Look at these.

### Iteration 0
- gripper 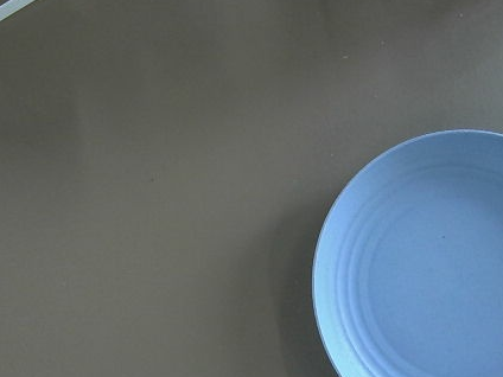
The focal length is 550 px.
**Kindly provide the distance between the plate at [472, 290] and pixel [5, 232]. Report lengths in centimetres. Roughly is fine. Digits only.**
35


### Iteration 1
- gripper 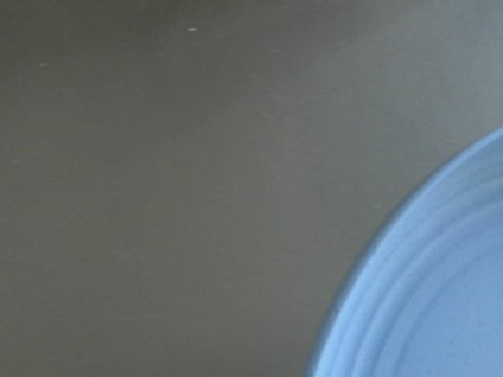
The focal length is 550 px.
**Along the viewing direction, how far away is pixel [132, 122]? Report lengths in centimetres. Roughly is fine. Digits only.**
24

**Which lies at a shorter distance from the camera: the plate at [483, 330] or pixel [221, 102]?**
plate at [483, 330]

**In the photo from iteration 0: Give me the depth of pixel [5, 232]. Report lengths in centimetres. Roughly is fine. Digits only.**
41

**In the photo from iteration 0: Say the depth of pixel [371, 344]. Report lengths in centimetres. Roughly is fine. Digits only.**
40

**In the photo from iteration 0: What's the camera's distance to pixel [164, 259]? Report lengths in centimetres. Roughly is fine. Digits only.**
41

